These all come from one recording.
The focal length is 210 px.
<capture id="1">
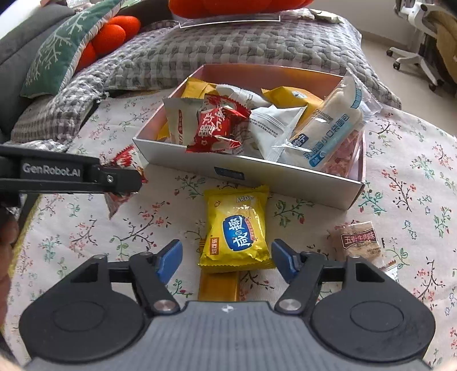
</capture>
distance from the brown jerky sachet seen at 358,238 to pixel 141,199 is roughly 23 centimetres
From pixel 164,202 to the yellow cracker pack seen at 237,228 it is 10 centimetres.
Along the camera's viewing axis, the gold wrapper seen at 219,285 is 17 centimetres out.
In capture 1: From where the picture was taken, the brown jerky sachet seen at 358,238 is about 15 centimetres away.
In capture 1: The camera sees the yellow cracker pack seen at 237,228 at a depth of 17 centimetres.
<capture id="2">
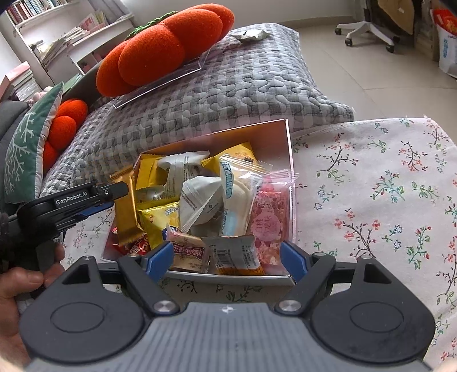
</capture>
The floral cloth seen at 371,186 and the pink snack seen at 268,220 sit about 14 centimetres from each other.
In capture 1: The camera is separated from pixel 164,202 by 23 centimetres.
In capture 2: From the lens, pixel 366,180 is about 22 centimetres away.
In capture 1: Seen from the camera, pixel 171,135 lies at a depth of 24 centimetres.
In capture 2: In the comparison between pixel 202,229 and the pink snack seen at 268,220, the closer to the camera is the pink snack seen at 268,220.
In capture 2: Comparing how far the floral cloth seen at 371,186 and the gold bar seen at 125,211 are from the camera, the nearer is the floral cloth.
